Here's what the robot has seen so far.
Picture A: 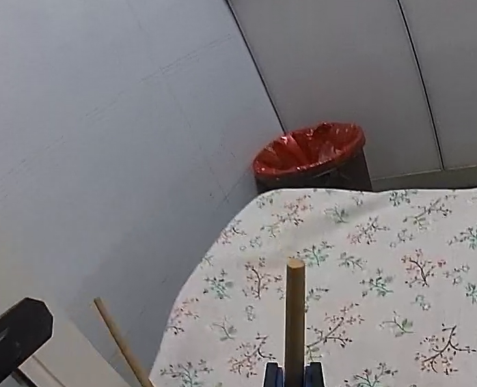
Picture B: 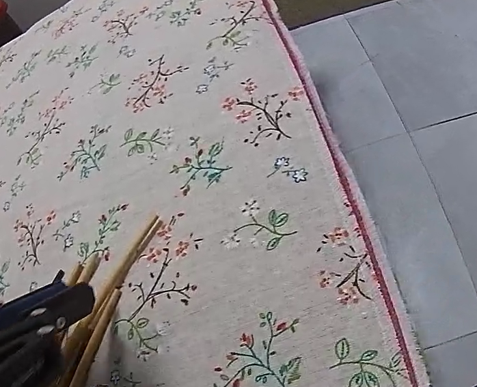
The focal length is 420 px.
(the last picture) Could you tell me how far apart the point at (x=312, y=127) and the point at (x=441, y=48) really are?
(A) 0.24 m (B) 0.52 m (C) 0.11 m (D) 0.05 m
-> (B)
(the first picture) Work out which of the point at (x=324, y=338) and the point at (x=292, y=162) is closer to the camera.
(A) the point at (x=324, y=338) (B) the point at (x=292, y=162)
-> (A)
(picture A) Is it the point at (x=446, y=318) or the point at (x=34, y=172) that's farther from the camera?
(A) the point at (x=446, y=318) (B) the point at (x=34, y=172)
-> (B)
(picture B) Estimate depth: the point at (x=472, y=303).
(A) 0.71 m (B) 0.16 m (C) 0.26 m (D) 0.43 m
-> (D)
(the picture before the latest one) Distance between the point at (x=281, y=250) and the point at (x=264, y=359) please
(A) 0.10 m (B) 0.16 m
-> (B)
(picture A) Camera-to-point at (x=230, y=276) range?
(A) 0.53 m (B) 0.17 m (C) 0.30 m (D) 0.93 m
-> (A)
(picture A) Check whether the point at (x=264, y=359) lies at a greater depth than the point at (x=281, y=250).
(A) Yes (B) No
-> (B)
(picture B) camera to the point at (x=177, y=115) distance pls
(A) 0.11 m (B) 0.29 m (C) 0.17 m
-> (B)
